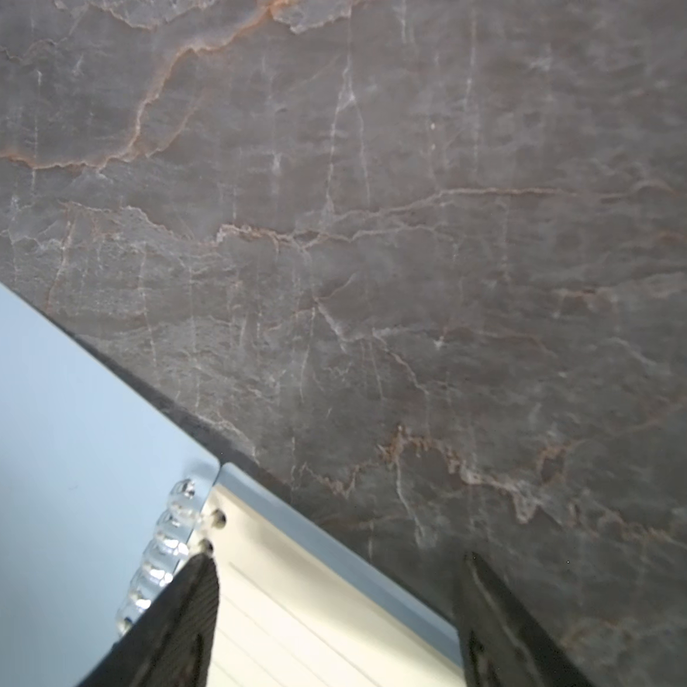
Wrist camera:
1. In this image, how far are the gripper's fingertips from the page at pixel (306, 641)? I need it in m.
0.028 metres
